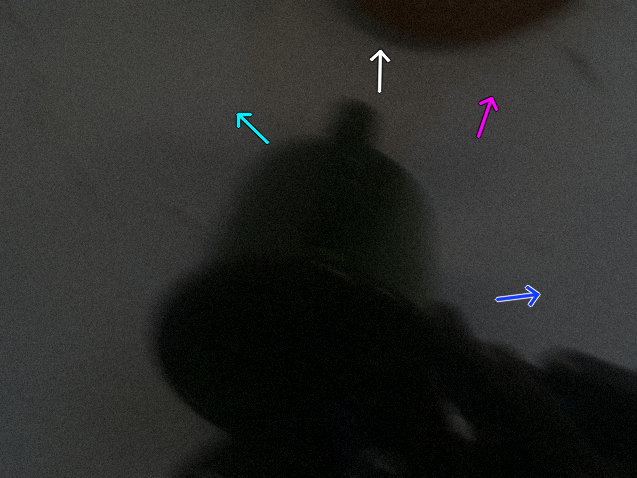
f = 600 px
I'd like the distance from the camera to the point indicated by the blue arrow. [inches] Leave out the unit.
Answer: 11.4
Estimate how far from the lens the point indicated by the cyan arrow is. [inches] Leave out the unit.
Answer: 12.3
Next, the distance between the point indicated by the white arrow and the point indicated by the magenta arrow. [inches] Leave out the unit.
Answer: 2.2
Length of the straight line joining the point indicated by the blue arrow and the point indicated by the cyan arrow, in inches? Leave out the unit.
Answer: 6.8
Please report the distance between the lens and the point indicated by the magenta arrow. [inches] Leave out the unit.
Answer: 10.8
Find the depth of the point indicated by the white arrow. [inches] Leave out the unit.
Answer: 11.2
